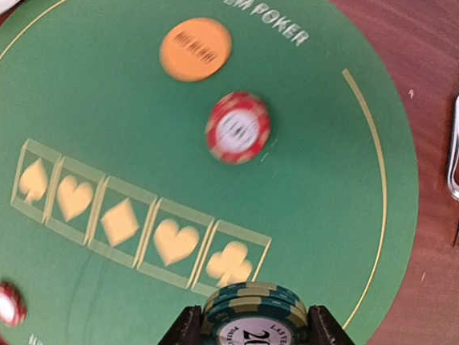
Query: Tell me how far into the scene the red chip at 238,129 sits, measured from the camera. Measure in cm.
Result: Approx. 17.8 centimeters
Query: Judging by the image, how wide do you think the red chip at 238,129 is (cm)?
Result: Approx. 4.0 centimeters
